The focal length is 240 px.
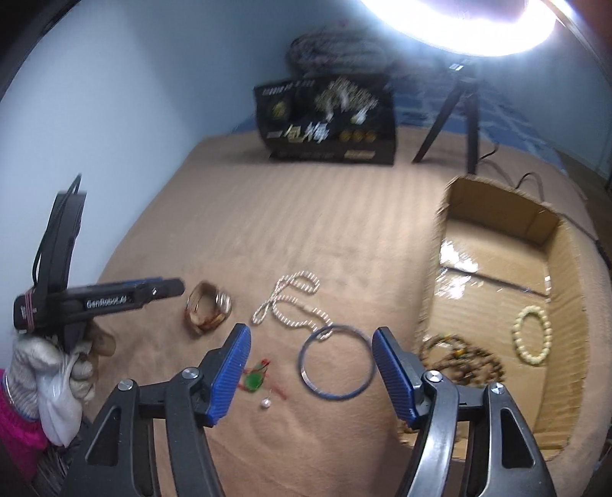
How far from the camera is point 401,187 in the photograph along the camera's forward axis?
306mm

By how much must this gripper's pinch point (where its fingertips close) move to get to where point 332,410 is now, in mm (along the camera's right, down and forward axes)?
(20, 89, 46)

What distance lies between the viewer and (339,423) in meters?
0.17

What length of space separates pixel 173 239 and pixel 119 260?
0.17 meters

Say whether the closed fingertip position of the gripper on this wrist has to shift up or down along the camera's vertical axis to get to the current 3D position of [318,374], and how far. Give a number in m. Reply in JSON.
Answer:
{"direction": "down", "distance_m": 0.062}

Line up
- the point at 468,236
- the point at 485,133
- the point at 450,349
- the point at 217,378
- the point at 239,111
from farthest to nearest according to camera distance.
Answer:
the point at 239,111 → the point at 485,133 → the point at 468,236 → the point at 450,349 → the point at 217,378

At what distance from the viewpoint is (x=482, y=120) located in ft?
1.38

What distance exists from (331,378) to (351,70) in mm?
1099

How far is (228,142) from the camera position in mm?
536

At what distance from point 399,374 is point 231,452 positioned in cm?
19.9

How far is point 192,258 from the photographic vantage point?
321 mm

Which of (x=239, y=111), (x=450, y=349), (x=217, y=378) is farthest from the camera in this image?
(x=239, y=111)

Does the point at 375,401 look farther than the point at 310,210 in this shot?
No

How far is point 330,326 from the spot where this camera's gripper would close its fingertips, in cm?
9.2

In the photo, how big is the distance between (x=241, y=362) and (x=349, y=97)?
0.36 metres

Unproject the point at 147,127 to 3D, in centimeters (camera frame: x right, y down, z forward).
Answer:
(-39.8, -34.4, 40.9)

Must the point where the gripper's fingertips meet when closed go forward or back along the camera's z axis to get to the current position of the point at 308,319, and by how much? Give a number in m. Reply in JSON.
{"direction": "forward", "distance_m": 0.100}

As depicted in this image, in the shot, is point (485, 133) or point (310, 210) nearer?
point (310, 210)

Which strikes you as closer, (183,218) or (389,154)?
(389,154)

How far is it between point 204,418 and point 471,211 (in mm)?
307

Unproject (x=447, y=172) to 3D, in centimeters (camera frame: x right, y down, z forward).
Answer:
(22.4, -15.0, 30.8)

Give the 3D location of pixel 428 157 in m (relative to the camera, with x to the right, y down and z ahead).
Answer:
(0.209, -0.187, 0.336)

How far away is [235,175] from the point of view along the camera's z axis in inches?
16.66

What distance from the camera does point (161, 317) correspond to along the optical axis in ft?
0.90

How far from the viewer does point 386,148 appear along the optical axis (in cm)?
31.6

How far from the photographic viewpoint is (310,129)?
13.31 inches

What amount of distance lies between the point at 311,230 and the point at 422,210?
0.15 meters
